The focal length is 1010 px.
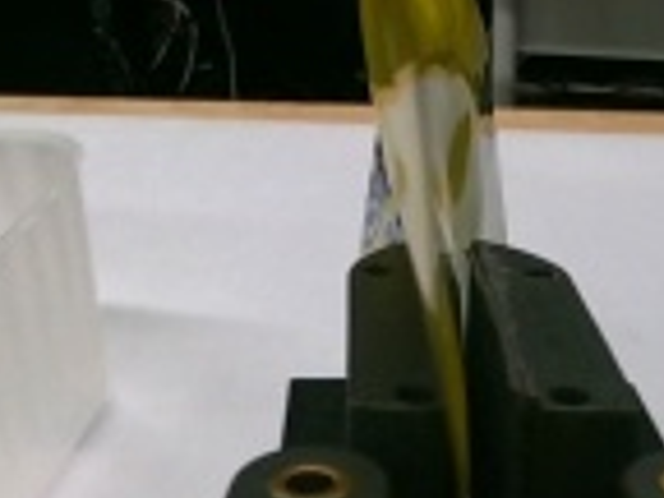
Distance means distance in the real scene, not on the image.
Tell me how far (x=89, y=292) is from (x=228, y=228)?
0.126m

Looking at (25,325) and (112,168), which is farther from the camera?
(112,168)

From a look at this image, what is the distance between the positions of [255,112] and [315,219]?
15.8 cm

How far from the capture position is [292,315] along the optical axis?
380mm

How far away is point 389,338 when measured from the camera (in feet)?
0.294

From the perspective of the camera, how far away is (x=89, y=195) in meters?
0.482

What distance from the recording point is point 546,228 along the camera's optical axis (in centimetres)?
41.8

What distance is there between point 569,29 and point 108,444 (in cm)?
155.1

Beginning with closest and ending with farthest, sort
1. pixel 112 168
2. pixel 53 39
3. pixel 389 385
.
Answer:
1. pixel 389 385
2. pixel 112 168
3. pixel 53 39

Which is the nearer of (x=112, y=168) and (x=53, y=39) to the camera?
(x=112, y=168)

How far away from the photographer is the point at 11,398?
28.2 cm

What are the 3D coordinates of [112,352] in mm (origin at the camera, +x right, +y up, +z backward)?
(-80, -38, -369)

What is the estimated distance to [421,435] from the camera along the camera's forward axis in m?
0.078

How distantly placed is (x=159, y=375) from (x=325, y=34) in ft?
5.197

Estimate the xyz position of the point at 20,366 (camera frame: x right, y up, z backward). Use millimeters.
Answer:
(-88, -34, -286)

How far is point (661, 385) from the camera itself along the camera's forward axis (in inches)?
12.80

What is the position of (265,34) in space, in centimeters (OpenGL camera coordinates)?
(-13.1, 42.4, -201.6)

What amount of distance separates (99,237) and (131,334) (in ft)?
0.262

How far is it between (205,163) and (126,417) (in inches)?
7.53

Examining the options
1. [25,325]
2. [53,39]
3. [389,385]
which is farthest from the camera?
[53,39]

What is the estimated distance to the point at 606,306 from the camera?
14.44 inches

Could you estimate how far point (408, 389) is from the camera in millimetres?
82
